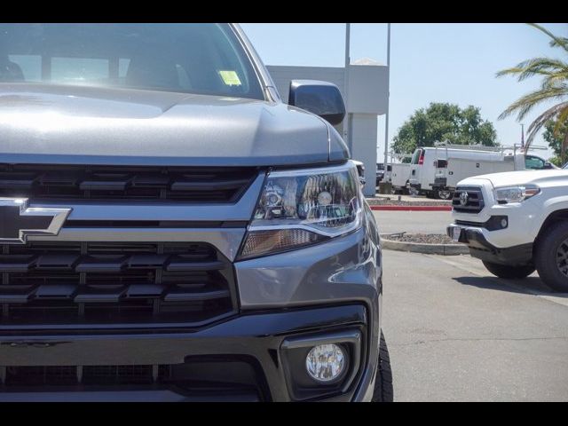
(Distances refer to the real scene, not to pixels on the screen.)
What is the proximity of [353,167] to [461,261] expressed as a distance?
310 inches

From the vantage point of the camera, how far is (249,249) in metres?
1.91

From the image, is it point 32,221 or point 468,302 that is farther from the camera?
point 468,302

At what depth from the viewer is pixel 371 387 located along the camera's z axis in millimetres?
2088

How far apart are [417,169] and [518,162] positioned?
5.11 metres

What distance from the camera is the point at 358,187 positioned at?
2283 millimetres

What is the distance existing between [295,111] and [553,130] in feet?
67.3

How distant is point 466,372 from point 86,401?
10.0ft

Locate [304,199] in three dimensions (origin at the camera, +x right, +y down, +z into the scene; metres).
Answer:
(0.06, -0.04, 2.04)

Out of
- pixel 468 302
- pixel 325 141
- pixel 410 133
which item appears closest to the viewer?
pixel 325 141

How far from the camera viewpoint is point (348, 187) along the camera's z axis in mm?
2178

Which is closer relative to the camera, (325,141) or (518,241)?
(325,141)

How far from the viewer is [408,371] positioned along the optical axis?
4.31m

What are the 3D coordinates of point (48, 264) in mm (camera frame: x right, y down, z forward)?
(-660, 145, 1846)

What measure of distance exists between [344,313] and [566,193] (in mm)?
5985

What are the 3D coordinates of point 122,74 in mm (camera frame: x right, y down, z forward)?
(-785, -673, 3193)

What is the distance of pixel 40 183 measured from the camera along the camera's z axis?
6.11 feet

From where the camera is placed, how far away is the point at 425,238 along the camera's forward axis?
1128cm

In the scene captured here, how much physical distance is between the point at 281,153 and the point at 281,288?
42 cm

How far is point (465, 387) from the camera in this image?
3.98 meters

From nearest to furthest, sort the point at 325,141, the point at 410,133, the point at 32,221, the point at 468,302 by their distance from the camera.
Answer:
1. the point at 32,221
2. the point at 325,141
3. the point at 468,302
4. the point at 410,133

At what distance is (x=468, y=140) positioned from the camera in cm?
7594

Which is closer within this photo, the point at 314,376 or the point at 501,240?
the point at 314,376
